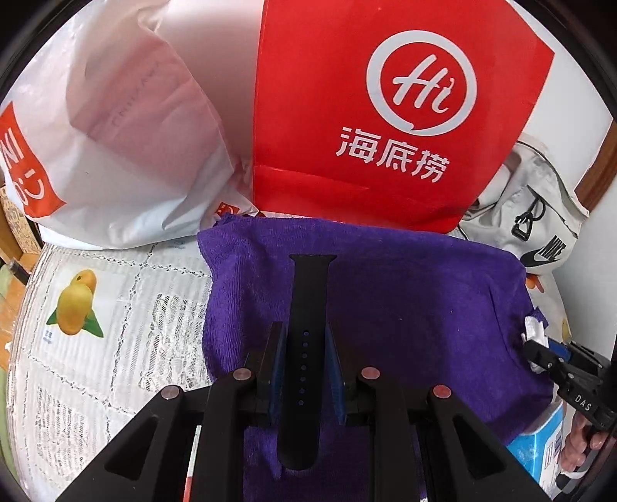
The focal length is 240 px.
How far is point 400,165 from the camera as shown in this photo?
170 millimetres

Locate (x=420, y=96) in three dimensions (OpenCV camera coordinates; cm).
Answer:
(8.1, -11.9, 11.7)

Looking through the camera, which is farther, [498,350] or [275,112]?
[498,350]

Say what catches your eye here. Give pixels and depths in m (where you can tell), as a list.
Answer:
- black watch strap [307,336]: 0.118 m
- red paper bag [378,116]: 0.137 m
- blue tissue pack [540,452]
- white plastic shopping bag [127,128]: 0.084 m

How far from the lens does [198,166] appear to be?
0.16 meters

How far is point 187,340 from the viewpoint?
0.15 meters

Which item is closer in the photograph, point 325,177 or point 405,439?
point 405,439

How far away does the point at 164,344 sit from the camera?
144 millimetres

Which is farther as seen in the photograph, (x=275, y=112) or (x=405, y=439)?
(x=275, y=112)

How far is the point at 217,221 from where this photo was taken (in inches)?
7.77

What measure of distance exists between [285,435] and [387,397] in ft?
0.18

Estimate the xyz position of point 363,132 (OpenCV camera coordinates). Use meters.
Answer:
(0.043, -0.100, 0.150)

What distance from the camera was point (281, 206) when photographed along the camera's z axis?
0.22 meters

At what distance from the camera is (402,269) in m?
0.21

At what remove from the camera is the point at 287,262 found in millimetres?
180

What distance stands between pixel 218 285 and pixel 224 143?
0.389ft

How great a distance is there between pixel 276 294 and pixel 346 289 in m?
0.06

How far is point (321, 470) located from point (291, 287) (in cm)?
13.6
